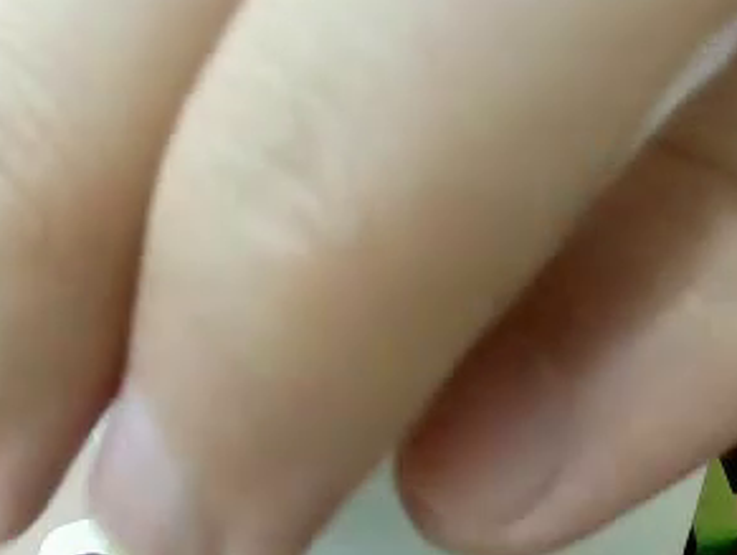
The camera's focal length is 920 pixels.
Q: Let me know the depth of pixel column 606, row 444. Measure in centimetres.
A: 6.2
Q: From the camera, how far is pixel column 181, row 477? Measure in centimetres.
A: 6.3
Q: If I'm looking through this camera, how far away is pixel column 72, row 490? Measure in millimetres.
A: 339
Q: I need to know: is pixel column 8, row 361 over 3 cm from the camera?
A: yes
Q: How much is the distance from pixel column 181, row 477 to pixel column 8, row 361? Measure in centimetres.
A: 1.5
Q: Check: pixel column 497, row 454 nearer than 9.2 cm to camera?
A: yes
